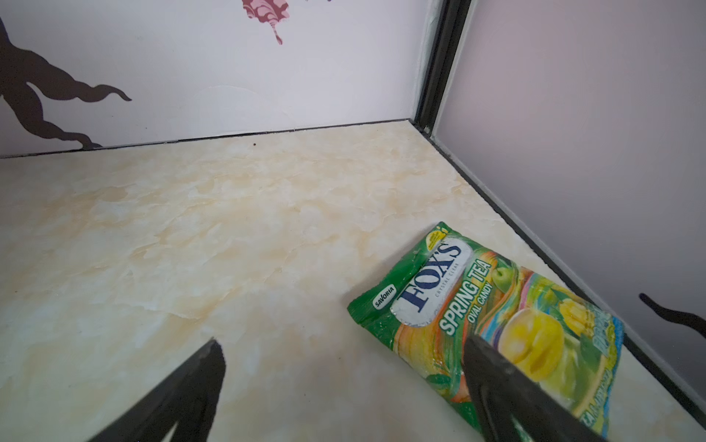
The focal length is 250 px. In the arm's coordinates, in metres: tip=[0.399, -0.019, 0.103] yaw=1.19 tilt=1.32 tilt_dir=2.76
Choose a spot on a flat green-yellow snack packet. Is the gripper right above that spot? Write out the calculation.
Flat green-yellow snack packet: at (496, 306)
Going straight down, the gripper lands at: (337, 414)
Error right in the image ≈ 0.115 m
Error up in the image ≈ 0.054 m
Image right, in the arm's axes = (cos(yaw), sin(yaw)) = (cos(1.19), sin(1.19)) = (0.372, 0.928)
Image up, in the arm's axes = (-sin(yaw), cos(yaw)) = (-0.928, 0.372)
Move = error right * image right + error up * image up = 0.115 * (0.372, 0.928) + 0.054 * (-0.928, 0.372) = (-0.007, 0.127) m
New position = tip + move = (0.399, -0.019) + (-0.007, 0.127) = (0.392, 0.108) m
Length of the move = sqrt((-0.007)^2 + 0.127^2) = 0.127 m
Lined up (within 0.02 m)? 0.127 >= 0.02, so no
